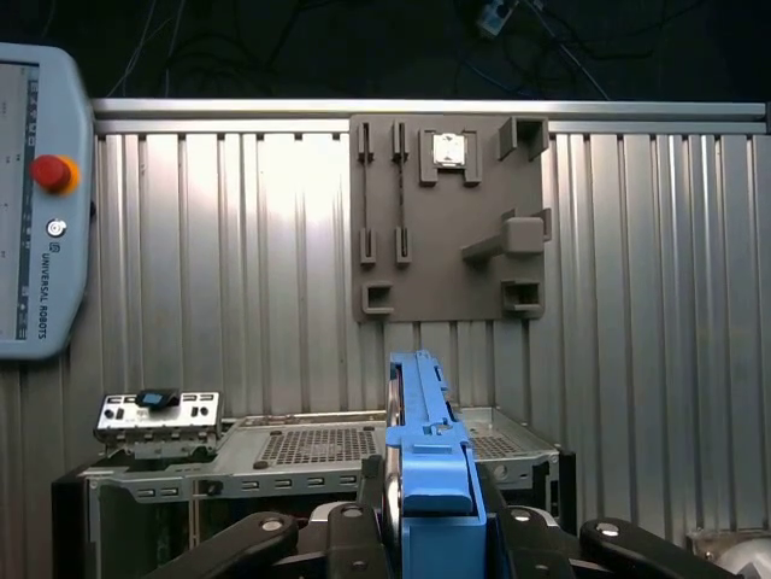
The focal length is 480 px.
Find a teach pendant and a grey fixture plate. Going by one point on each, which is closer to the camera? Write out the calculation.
Teach pendant: pixel (36, 205), depth ≈ 44.4 cm
Grey fixture plate: pixel (446, 218), depth ≈ 50.4 cm
Comparison: 44.4 < 50.4
Answer: teach pendant
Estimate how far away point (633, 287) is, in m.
0.529
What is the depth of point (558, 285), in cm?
52.3
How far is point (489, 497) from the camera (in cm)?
11.7
